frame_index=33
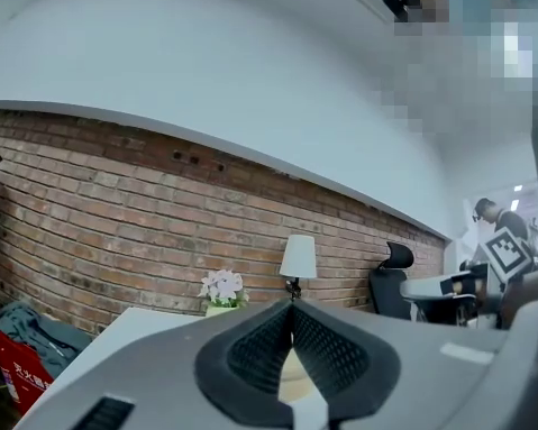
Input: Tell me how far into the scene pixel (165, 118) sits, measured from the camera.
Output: 547 millimeters
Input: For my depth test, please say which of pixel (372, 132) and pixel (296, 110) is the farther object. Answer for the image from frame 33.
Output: Pixel (372, 132)
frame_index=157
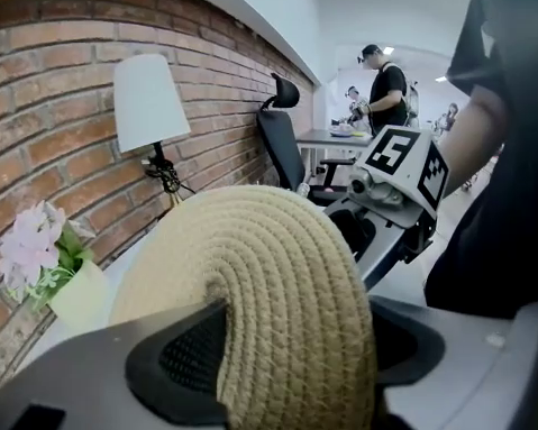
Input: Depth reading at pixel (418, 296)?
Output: 191 millimeters
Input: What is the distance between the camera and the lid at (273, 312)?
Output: 91 millimeters
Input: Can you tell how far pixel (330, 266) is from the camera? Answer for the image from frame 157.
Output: 92 millimeters
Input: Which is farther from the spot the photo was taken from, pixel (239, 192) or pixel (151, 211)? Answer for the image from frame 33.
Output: Pixel (239, 192)
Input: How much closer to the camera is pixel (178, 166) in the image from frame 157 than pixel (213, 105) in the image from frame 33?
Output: 131 millimeters
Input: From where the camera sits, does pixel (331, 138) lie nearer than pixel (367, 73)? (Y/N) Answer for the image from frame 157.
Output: Y
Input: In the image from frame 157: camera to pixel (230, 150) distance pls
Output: 728 millimeters
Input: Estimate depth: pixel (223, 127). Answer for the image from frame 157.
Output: 661 millimeters
